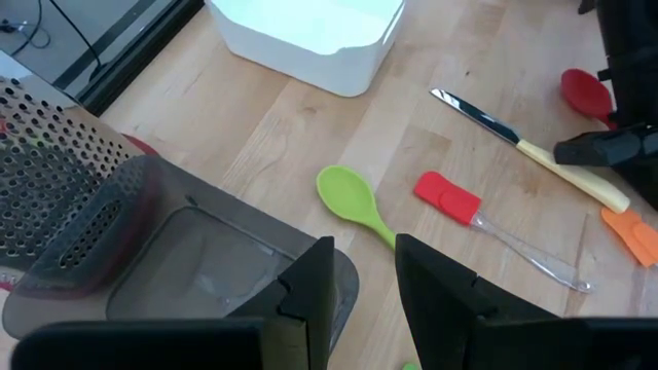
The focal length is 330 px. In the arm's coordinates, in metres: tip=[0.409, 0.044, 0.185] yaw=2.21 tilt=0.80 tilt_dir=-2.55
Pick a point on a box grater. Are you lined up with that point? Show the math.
Box grater: at (62, 185)
Spot straight below the gripper: (335, 307)
Gap right in the image ≈ -0.191 m
Gap up in the image ≈ 0.070 m
Image right, in the arm's axes = (cos(yaw), sin(yaw)) = (cos(2.21), sin(2.21)) = (-0.597, 0.803)
Image up, in the arm's axes = (-sin(yaw), cos(yaw)) = (-0.803, -0.597)
Move = gap right * image right + gap up * image up = -0.191 * (-0.597, 0.803) + 0.070 * (-0.803, -0.597) = (0.058, -0.195) m
Target = tip + move = (0.409, 0.044) + (0.058, -0.195) = (0.467, -0.151) m
Distance to move = sqrt(0.058^2 + (-0.195)^2) = 0.203 m
Lined up (within 0.02 m)? 0.203 >= 0.02, so no
